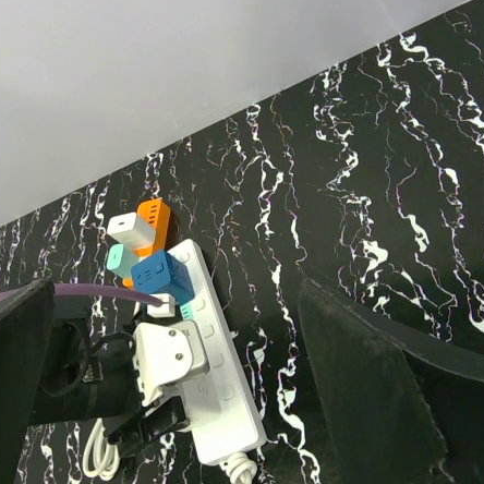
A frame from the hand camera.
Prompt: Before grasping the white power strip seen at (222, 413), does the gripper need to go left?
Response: no

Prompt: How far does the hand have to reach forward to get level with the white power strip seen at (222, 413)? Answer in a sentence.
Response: In the gripper's forward direction, the gap from the tips to the white power strip seen at (222, 413) measures 3.1 in.

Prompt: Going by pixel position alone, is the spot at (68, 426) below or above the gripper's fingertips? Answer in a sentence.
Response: In the photo, the spot at (68, 426) is below the gripper's fingertips.

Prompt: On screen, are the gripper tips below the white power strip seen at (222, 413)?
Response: No.

